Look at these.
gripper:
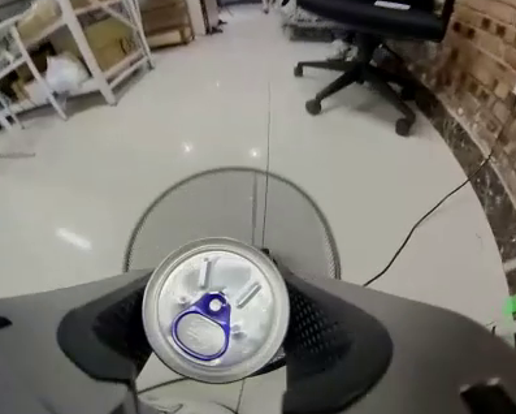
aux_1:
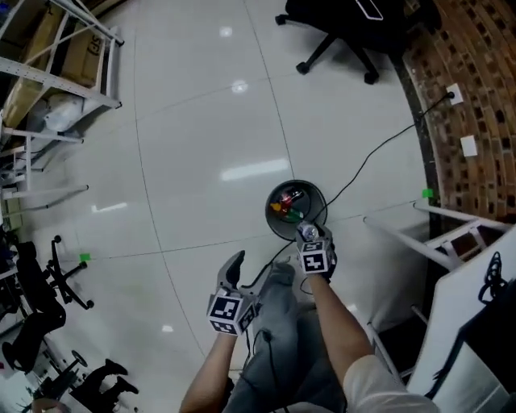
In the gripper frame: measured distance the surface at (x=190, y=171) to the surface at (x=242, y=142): 218 mm
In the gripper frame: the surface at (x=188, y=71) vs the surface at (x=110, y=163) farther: The surface at (x=188, y=71)
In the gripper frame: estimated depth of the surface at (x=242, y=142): 684 mm
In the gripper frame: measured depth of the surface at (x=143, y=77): 1072 mm
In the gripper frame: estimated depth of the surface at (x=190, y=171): 613 mm
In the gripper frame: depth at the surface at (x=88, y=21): 545 mm
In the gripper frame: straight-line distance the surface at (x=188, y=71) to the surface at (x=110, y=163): 893 mm
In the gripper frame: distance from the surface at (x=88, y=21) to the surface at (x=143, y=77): 552 mm
